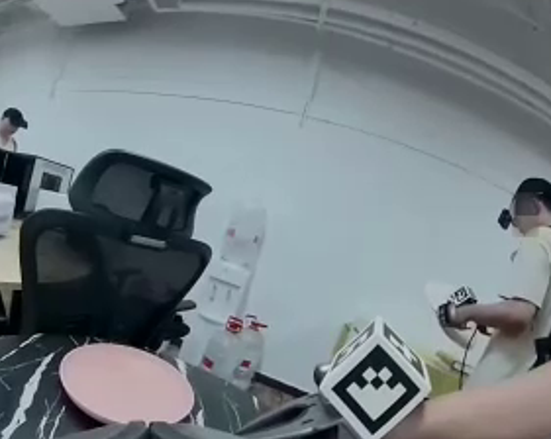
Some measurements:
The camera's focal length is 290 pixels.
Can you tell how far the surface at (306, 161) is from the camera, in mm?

~2437 mm

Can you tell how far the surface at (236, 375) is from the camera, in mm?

~1872 mm

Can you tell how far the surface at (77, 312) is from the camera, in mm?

~587 mm

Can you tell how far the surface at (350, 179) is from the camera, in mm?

~2434 mm

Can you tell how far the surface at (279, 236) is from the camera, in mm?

~2358 mm

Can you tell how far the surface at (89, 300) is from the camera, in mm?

~597 mm

